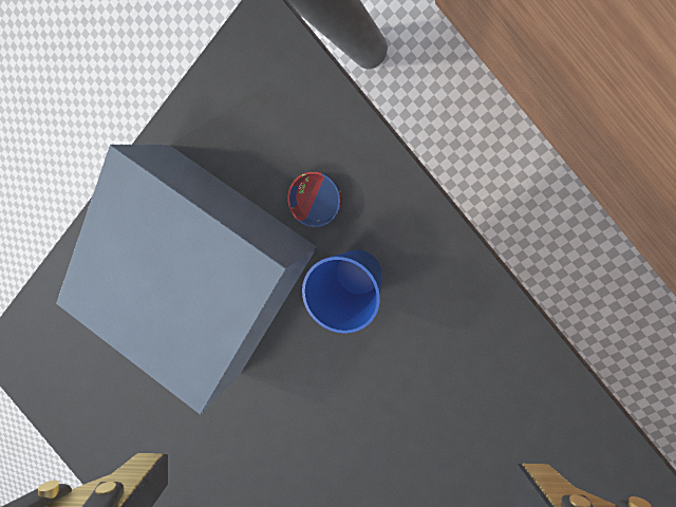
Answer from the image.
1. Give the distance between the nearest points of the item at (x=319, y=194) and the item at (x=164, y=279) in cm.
2.1
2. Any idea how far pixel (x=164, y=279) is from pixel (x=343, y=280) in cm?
21.0
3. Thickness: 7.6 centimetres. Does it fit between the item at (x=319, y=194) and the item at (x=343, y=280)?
Nope.
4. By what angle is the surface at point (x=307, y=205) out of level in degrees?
0
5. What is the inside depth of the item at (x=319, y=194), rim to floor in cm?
1.6
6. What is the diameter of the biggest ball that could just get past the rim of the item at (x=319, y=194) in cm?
6.1
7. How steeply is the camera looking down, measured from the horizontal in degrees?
68
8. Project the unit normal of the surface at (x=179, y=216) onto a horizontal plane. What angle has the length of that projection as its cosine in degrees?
90
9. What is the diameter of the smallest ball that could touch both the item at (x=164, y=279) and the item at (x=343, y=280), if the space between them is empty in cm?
1.9
